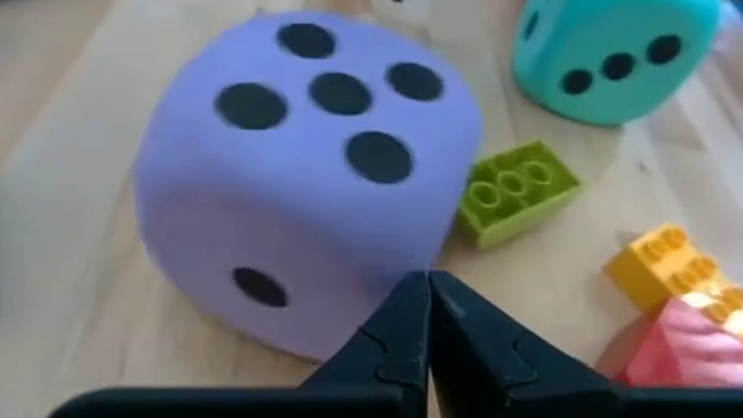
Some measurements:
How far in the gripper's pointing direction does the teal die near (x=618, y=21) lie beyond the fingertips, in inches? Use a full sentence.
Projected onto the approach axis, the distance from the fingertips to the teal die near (x=618, y=21) comes to 6.0 in.
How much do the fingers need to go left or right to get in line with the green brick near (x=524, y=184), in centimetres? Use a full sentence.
The horizontal offset in the image from the tool tip to the green brick near (x=524, y=184) is 4.8 cm to the right.
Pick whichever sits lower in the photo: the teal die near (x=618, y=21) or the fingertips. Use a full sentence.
The fingertips are lower in the photo.
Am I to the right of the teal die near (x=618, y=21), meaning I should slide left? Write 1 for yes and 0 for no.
0
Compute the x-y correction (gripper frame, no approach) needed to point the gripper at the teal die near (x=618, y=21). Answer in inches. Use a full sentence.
In the gripper frame, pointing the fingers straight at the teal die near (x=618, y=21) calls for a shift of 4.0 in to the right and 2.5 in up.
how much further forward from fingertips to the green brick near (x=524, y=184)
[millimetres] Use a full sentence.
Projected onto the approach axis, the distance from the fingertips to the green brick near (x=524, y=184) comes to 99 mm.
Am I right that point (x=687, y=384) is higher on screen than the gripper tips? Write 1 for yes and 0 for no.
0.
